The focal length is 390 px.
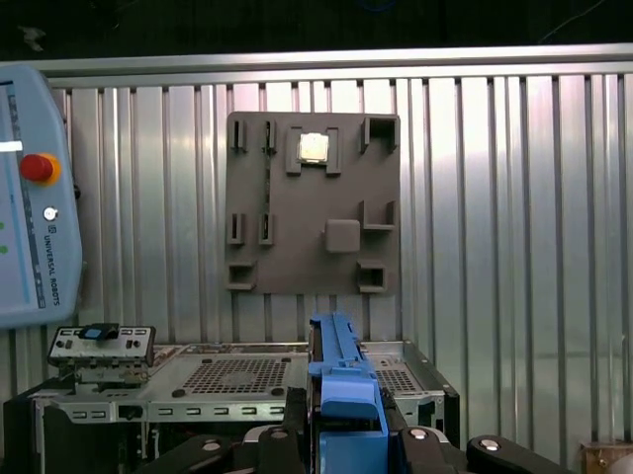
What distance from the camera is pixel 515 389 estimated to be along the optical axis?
476mm

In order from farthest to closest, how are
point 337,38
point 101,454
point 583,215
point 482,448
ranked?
point 337,38 → point 583,215 → point 101,454 → point 482,448

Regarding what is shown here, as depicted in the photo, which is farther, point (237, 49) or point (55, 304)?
point (237, 49)

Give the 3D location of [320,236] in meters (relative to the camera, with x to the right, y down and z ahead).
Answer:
(0.005, -0.006, 0.466)

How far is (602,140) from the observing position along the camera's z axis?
475 mm

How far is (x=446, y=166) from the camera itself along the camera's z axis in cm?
47.5

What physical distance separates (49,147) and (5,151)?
0.055 metres

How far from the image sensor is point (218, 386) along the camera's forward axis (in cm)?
34.0

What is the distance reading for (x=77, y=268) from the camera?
437mm

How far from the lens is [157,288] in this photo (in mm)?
477

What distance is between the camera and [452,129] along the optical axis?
1.560 ft

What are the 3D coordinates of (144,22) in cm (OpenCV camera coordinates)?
(-57.6, -73.6, 129.7)

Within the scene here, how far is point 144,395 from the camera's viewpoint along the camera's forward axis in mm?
316

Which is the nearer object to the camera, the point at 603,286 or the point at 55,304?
the point at 55,304

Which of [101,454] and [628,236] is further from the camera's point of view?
[628,236]

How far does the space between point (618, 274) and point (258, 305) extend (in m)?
0.443

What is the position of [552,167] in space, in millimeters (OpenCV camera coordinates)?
(289, -91, 475)

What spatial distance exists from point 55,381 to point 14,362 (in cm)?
18.8

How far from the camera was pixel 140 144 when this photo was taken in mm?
476

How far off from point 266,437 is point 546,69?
1.771ft

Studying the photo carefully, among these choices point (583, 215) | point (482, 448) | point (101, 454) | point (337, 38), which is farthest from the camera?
point (337, 38)

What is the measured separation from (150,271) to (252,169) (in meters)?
0.176

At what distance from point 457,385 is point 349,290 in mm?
177
